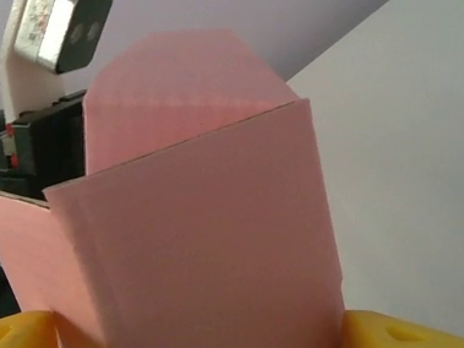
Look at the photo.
Question: Gripper-to-pink thin-card paper box at pixel <185, 262> alignment offset, please.
Answer: 3mm left, 20mm up

